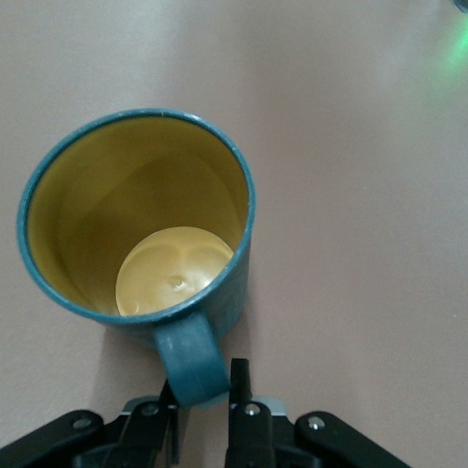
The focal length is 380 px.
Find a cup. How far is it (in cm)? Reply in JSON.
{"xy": [136, 214], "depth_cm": 18.3}
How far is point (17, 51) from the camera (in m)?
0.33
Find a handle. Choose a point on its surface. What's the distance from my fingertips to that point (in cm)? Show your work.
Where the fingertips would meet: pixel (209, 381), depth ≈ 16.4 cm
Handle: pixel (187, 346), depth ≈ 11.2 cm
Ahead = object depth − fingertip depth = 11.2 − 16.4 = -5.2 cm
Right of the fingertips ≈ -0.3 cm
Down from the fingertips ≈ -3.0 cm
Straight-line distance = √(ahead² + right² + down²) = √((-5.2)² + (-0.3)² + (-3.0)²) = 6.0 cm
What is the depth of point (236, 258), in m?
0.12
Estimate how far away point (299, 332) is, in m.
0.22
